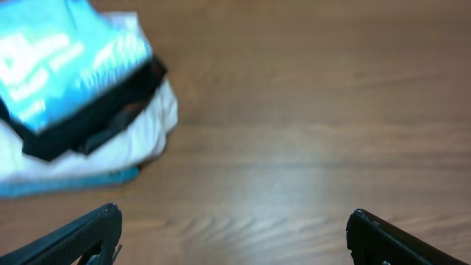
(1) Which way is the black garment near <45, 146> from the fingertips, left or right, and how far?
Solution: Left 9.5 in
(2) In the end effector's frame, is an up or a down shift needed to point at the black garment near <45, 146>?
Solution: Down
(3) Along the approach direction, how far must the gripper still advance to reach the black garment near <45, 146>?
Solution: 7.5 in
